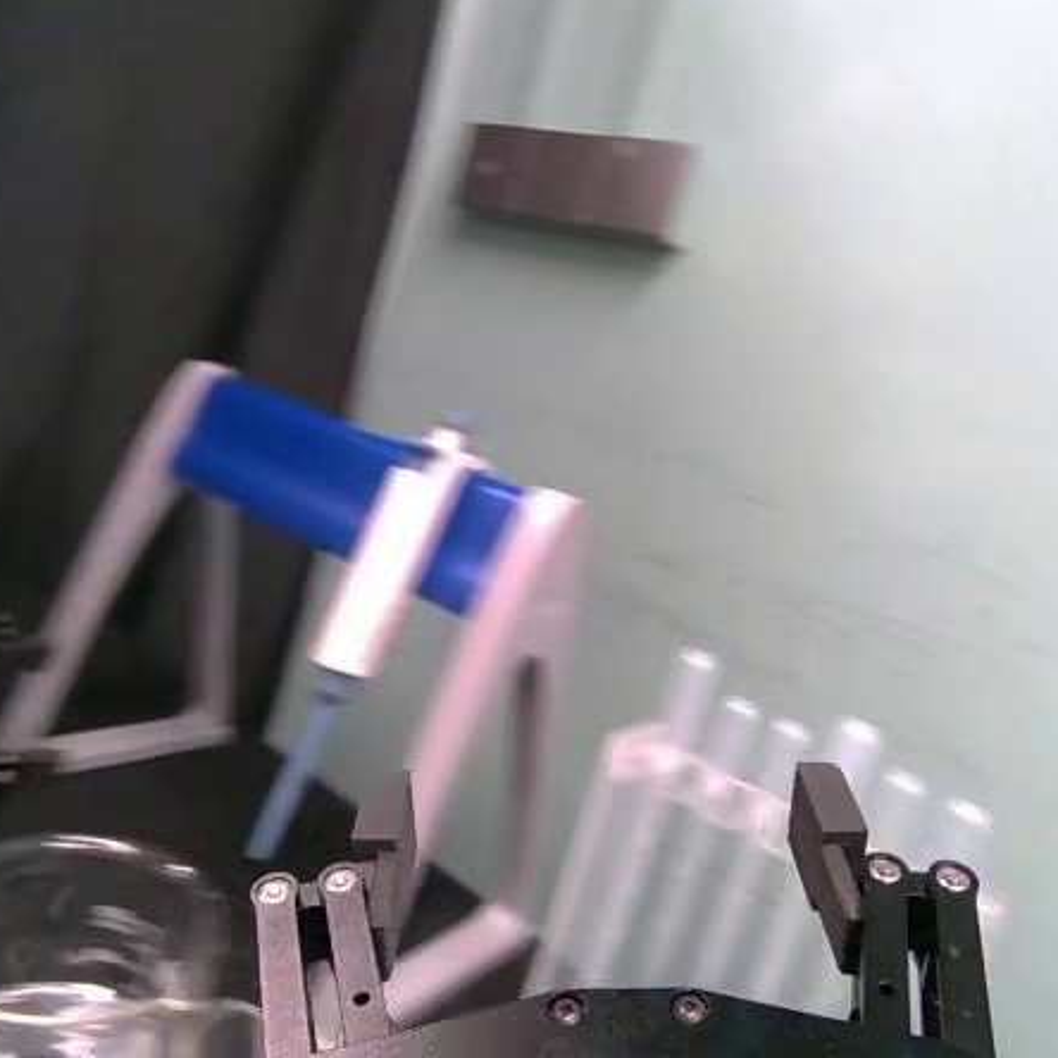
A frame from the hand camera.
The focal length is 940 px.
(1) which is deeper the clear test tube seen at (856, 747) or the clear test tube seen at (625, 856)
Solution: clear test tube seen at (625, 856)
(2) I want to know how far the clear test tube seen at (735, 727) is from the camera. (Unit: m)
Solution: 0.387
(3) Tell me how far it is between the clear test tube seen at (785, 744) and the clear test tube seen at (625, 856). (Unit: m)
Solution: 0.093
